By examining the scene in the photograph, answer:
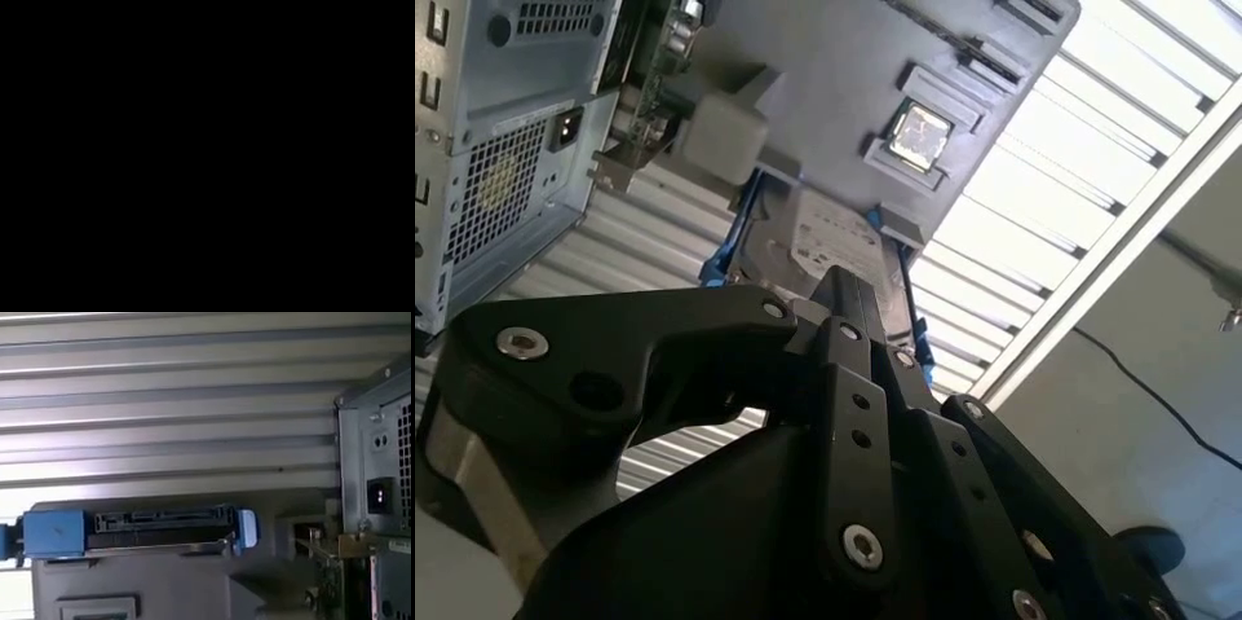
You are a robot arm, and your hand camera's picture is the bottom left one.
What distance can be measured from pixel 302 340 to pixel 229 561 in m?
0.174

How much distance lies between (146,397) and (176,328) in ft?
0.185

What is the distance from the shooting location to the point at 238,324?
398 mm

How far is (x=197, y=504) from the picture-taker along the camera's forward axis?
37.8cm

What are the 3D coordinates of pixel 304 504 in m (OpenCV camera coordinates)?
(0.072, 0.029, 0.385)

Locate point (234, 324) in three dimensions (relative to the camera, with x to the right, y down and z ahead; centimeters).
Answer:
(2.1, -10.4, 39.8)

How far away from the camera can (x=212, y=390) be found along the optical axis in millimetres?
390

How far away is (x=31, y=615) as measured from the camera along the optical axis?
35.6 centimetres

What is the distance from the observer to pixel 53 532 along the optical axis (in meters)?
0.212

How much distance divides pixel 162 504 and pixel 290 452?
103 mm

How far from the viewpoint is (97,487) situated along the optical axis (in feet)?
1.223

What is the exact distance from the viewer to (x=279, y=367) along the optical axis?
39.8cm

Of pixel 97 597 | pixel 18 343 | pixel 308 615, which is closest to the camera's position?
pixel 308 615

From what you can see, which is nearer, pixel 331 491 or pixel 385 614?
pixel 385 614

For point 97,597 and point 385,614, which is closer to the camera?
point 385,614

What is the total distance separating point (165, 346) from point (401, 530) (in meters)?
0.207

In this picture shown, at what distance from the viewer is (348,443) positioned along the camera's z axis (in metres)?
0.387

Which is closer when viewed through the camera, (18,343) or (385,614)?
(385,614)

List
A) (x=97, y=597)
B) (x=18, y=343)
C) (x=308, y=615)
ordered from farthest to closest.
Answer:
(x=18, y=343) → (x=97, y=597) → (x=308, y=615)

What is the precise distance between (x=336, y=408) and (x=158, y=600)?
19.3 cm

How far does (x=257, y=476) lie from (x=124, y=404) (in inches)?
4.42

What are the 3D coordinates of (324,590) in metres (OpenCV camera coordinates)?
(0.075, 0.080, 0.327)

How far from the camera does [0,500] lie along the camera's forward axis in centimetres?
36.4
